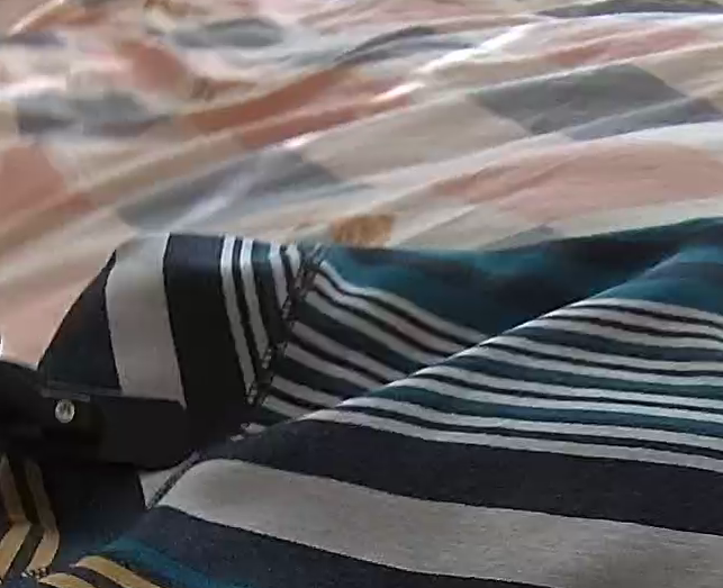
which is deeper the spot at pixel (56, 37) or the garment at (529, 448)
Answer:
The spot at pixel (56, 37)
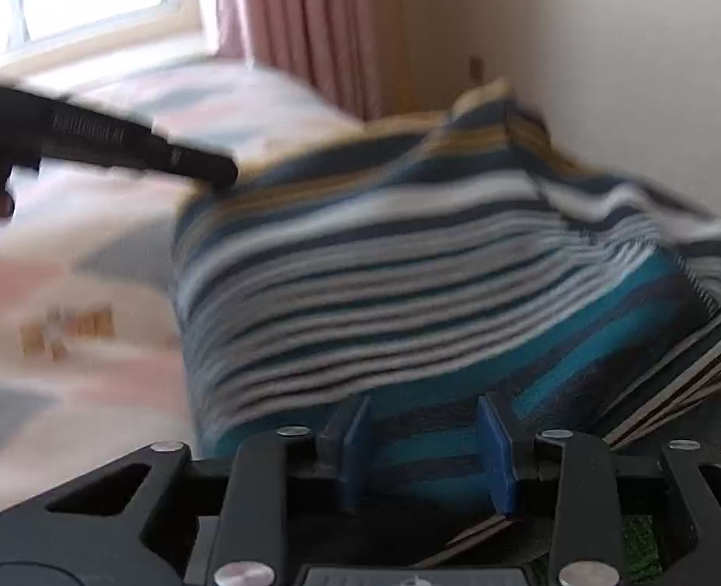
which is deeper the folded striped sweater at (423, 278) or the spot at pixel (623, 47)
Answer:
The spot at pixel (623, 47)
